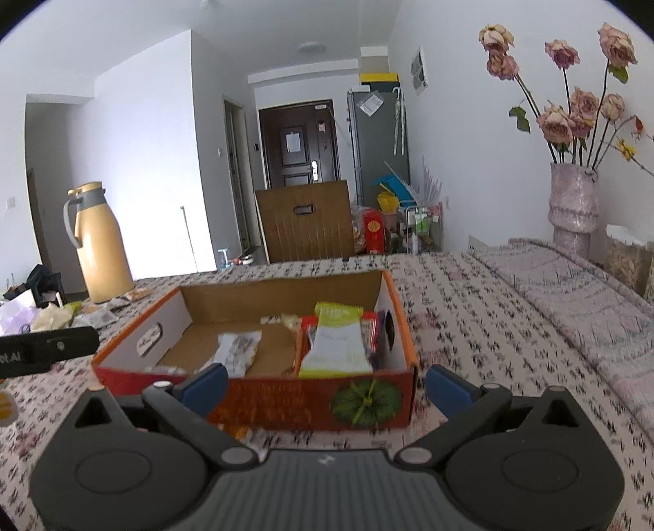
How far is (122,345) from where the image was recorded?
0.303 meters

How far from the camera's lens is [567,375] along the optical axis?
0.256 m

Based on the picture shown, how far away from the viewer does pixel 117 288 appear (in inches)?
25.49

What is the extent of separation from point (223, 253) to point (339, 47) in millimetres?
3051

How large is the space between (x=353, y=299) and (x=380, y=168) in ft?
9.137

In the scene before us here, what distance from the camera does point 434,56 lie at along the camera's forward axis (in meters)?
1.408

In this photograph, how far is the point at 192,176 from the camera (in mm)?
2508

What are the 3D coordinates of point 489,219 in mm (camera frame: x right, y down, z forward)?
(741, -349, 1229)

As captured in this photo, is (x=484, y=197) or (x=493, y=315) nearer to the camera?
(x=493, y=315)

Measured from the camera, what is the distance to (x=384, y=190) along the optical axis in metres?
2.792

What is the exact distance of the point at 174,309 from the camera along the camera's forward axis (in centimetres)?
42.8

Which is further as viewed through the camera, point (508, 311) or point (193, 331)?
point (193, 331)

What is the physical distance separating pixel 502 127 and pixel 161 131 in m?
2.846

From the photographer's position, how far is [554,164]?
491 mm

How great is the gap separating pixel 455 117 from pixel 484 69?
49.3 cm

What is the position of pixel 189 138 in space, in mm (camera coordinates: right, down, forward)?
(-1291, -1466, 2362)

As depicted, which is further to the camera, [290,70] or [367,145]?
[290,70]
